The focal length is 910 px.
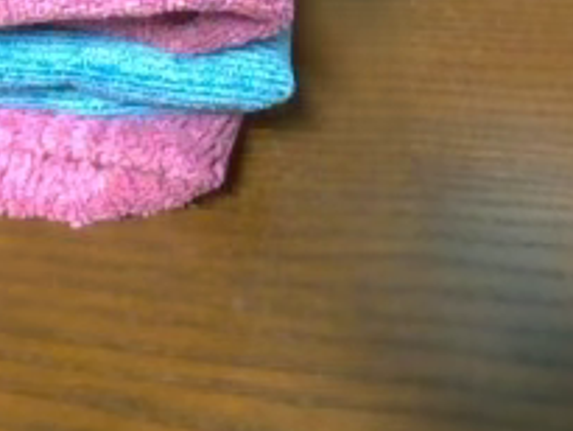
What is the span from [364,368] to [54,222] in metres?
0.082

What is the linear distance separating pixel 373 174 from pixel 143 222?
0.056 meters

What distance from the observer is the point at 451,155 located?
221 millimetres

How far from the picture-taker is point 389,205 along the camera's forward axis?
0.702 ft

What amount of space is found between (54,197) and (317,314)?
0.223ft

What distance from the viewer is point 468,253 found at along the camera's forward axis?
206 mm

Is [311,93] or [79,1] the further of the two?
[311,93]

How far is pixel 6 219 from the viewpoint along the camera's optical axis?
218mm

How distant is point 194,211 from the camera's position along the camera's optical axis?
0.216 meters

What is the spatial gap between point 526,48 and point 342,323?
0.091 m

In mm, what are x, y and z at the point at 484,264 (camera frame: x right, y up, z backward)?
(44, -11, -204)

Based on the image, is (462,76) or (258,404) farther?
(462,76)

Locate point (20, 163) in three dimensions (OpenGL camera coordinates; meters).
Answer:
(-0.062, 0.012, -0.211)

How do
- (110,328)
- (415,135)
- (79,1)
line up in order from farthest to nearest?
1. (415,135)
2. (110,328)
3. (79,1)

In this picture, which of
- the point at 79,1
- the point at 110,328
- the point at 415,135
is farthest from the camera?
the point at 415,135

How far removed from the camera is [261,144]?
0.742 ft

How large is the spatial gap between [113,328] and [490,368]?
0.082 metres

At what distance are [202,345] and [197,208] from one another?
3.6 centimetres

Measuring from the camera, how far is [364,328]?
19.7 centimetres

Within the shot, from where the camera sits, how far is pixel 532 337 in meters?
0.193

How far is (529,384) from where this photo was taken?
0.188 metres

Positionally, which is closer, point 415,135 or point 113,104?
point 113,104

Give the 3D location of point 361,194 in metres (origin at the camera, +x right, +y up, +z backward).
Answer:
(0.017, 0.005, -0.216)
